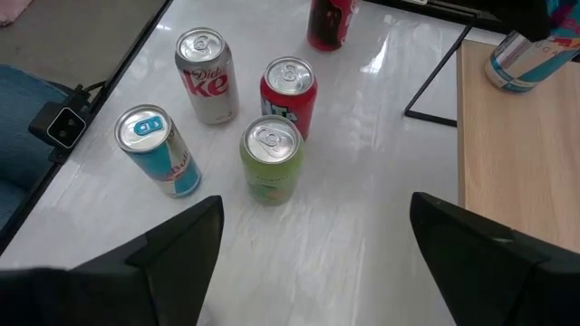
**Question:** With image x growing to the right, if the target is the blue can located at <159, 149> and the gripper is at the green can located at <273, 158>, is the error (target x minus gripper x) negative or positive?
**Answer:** negative

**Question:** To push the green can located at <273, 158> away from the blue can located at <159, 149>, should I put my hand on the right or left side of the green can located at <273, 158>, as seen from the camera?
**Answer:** left

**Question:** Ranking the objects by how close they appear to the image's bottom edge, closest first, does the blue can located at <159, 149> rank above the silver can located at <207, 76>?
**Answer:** yes

